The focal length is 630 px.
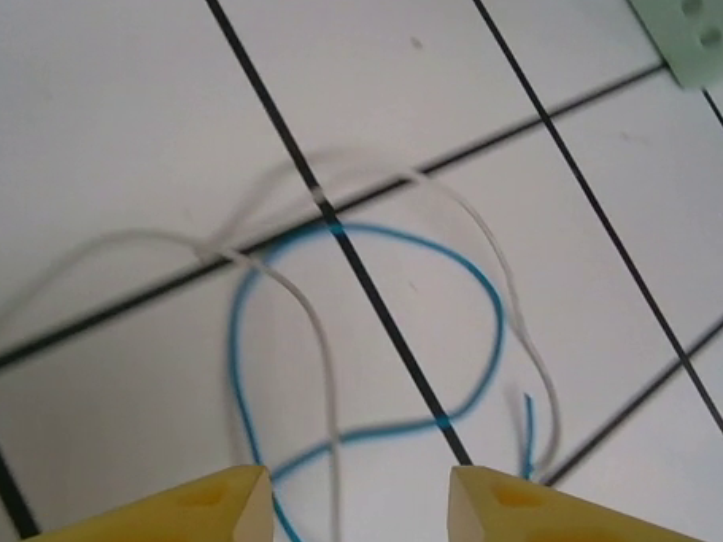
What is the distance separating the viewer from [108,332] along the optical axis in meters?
0.15

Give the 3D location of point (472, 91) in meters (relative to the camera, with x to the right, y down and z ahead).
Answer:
(0.038, -0.062, 0.218)

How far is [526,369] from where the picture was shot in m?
0.20

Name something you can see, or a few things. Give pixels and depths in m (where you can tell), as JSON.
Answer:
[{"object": "blue cable", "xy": [417, 240]}, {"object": "tiled table", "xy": [38, 70], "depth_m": 0.156}, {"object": "pale cable", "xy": [132, 237]}]

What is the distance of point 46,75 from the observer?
6.14 inches

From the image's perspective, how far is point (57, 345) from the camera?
141 millimetres

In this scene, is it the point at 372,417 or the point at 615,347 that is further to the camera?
the point at 615,347

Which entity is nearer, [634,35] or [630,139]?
[630,139]

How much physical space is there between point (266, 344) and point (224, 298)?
0.052 feet

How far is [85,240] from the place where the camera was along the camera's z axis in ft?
0.49

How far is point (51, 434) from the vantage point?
135 mm

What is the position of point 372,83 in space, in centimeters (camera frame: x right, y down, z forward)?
(0.3, -6.0, 20.0)

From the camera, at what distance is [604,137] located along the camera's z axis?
0.791 feet

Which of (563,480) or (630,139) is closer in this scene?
(563,480)

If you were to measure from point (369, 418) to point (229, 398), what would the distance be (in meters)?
0.04

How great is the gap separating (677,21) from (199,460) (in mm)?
249

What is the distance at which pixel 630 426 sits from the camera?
0.21 meters

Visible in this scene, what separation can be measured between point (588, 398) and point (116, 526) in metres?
0.17
